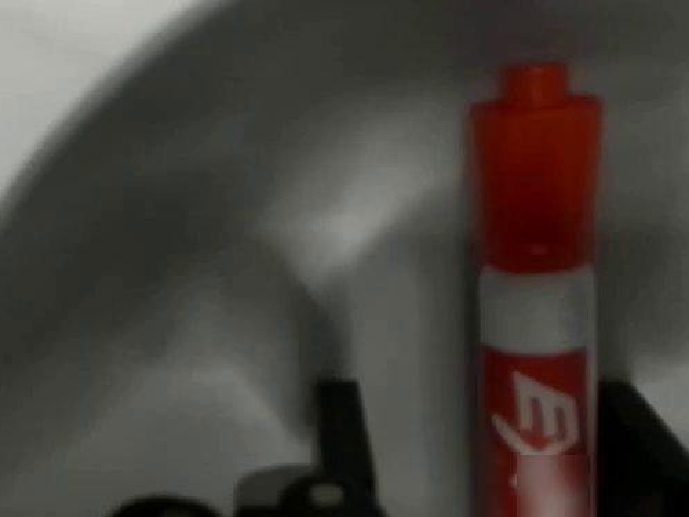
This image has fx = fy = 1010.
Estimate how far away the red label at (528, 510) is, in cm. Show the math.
Actual size ~ 1.6 cm
Edges: (484, 511), (593, 509)
Apparent size = sqrt((593 - 484)**2 + (511 - 509)**2) = 109 px
Distance = focal length * actual size / apparent size = 1010 * 1.6 / 109 = 14.8 cm
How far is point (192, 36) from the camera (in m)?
0.10
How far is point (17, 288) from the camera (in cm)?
11.6
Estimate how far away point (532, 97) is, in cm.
14.3
